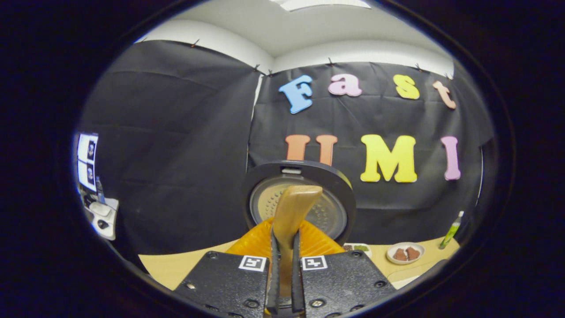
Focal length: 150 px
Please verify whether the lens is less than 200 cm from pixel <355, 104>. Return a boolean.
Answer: true
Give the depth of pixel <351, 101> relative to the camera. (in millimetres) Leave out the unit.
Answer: 730
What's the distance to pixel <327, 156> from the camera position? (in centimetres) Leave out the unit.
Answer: 76.5
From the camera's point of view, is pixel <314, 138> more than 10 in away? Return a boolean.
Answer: true
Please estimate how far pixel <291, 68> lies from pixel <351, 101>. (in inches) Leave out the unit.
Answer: 24.1
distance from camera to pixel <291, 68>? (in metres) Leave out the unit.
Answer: 0.933
